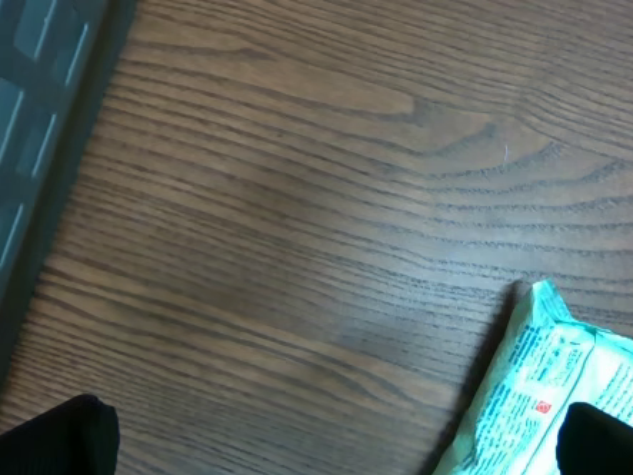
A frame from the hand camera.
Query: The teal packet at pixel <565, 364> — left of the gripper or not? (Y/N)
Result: N.
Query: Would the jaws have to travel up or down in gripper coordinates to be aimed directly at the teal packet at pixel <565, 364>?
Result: Down.
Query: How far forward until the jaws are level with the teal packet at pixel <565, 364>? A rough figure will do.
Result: 0.07 meters.
